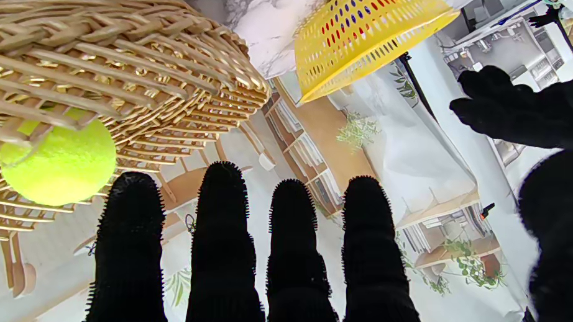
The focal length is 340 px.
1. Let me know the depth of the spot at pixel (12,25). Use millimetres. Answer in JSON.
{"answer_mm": 129}
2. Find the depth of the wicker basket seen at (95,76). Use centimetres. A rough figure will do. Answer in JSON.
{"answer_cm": 14}
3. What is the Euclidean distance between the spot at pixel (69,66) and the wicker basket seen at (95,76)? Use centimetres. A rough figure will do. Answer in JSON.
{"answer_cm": 1}
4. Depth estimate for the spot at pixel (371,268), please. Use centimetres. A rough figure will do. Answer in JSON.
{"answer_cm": 11}
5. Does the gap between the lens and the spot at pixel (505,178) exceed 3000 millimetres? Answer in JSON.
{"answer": false}
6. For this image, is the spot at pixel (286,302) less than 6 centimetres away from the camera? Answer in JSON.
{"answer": false}
